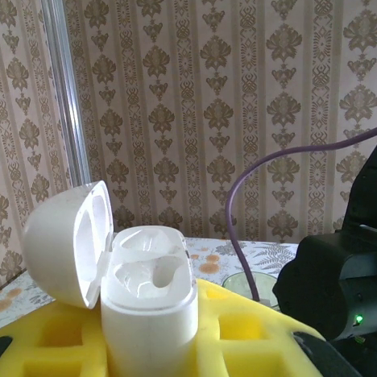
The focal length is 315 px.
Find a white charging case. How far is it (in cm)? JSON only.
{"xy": [147, 313], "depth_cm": 5.6}
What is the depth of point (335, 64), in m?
0.62
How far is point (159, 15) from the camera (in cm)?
71.6
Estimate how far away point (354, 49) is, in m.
0.60
